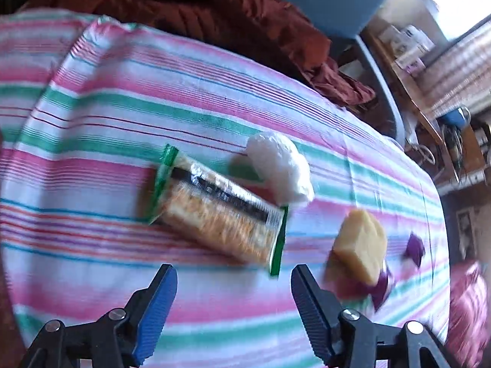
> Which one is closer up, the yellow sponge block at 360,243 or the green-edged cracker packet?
green-edged cracker packet
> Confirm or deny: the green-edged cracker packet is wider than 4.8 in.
No.
